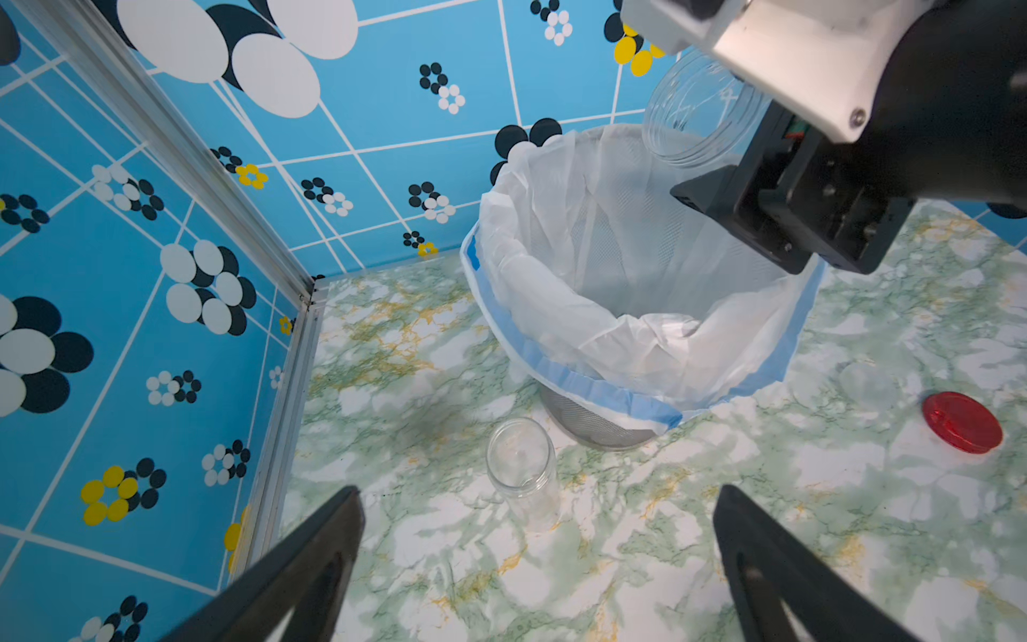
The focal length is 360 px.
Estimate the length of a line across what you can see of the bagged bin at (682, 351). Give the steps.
Physical span ≈ 27.7 cm
Edges: (482, 197), (787, 363)
Span in the image = √((787 - 482)² + (363 - 197)²) = 347 px
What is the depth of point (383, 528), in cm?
40.8
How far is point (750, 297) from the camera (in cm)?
22.4
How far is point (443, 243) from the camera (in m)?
0.691
